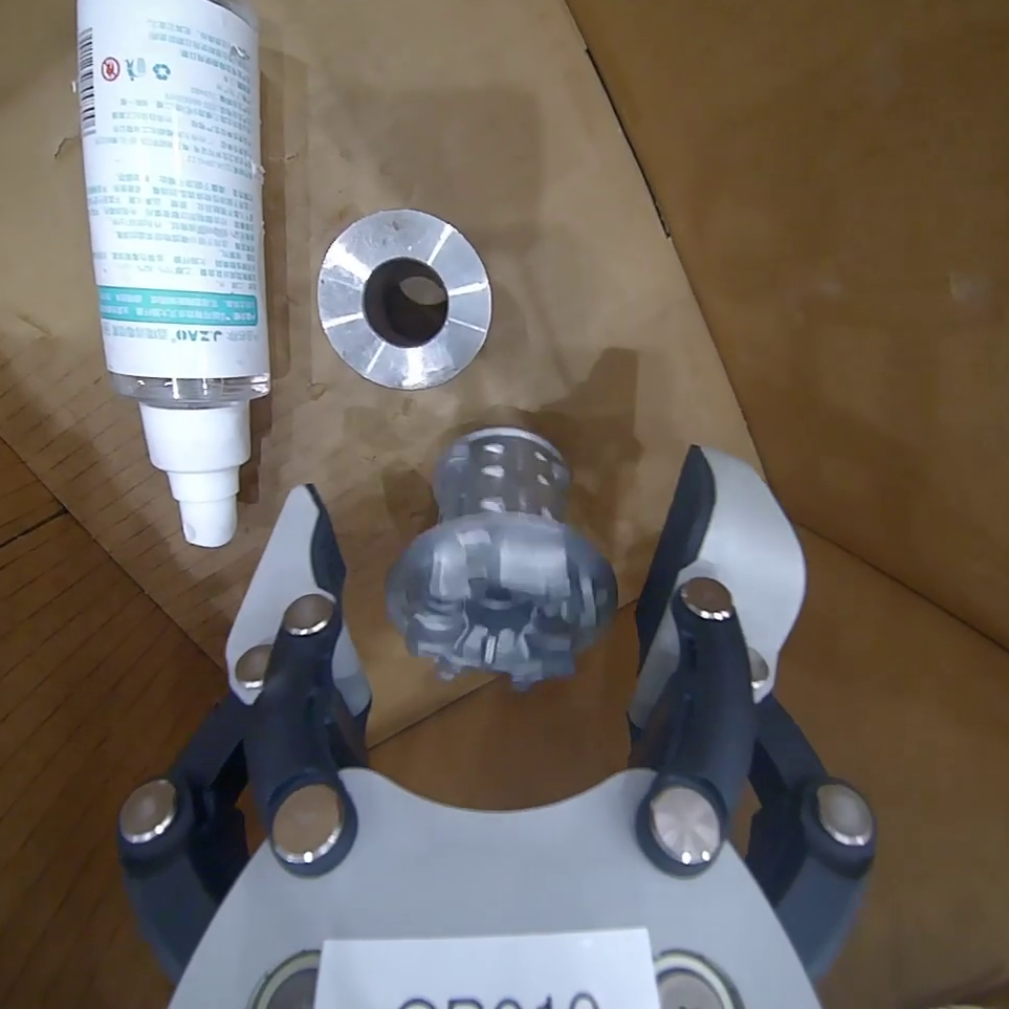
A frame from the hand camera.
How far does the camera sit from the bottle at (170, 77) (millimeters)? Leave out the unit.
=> 101
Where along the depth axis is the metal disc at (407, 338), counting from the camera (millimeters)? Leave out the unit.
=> 151
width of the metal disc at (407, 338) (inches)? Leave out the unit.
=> 1.9
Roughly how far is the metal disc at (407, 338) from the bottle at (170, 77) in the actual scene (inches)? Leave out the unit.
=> 3.1
